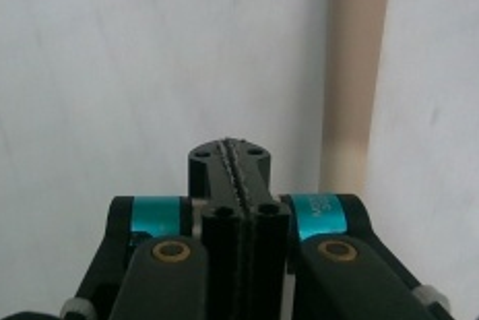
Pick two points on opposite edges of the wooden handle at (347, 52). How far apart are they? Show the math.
Real size ≈ 1.9 cm
Opposite edges: (327, 51), (378, 55)
Apparent size = √((378 − 327)² + (55 − 51)²) = 51 px
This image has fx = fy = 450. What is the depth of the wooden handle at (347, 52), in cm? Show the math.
Distance = focal length × real size ÷ apparent size = 450 × 1.9 ÷ 51 = 16.8 cm
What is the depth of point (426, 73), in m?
0.164
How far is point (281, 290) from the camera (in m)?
0.076
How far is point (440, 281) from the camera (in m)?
0.143
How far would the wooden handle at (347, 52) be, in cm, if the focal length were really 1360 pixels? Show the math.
Distance = focal length × real size ÷ apparent size = 1360 × 1.9 ÷ 51 = 50.7 cm
